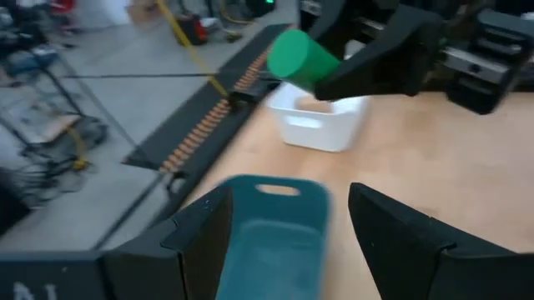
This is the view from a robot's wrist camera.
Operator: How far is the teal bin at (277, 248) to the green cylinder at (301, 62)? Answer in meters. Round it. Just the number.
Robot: 0.25
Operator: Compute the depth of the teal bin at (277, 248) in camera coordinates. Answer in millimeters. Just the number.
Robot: 332
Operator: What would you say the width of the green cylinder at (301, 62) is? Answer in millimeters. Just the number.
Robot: 35
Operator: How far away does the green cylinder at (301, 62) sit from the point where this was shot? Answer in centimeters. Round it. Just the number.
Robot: 15
